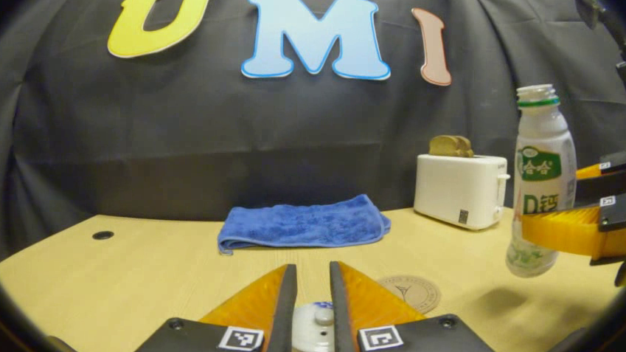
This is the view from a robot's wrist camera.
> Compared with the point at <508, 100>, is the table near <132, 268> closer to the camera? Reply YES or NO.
YES
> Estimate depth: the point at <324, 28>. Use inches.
Approximately 20.7 inches
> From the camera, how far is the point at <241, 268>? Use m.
Approximately 0.354 meters
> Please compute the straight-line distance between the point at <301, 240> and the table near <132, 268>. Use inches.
Approximately 12.9 inches
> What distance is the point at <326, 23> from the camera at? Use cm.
Approximately 52.4 centimeters
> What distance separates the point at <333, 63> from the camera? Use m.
Approximately 0.544 meters
